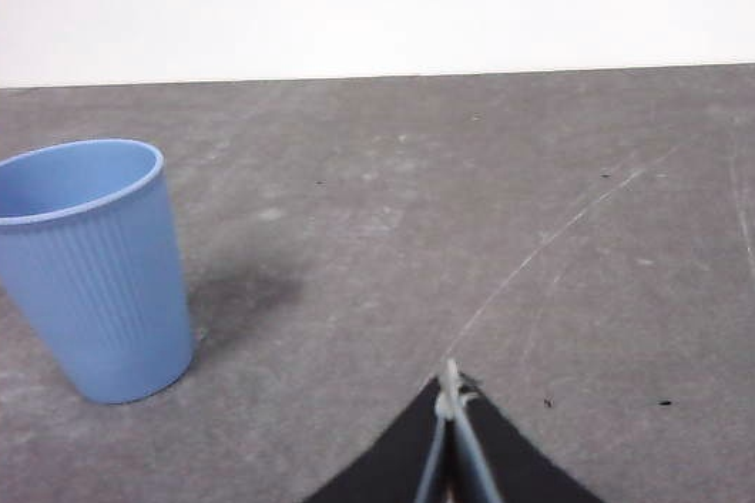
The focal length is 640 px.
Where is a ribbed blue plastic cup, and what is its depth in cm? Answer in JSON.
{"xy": [80, 245], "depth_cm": 25.6}
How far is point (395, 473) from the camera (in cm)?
8.9
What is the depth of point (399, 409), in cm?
29.8
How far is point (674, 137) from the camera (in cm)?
53.8
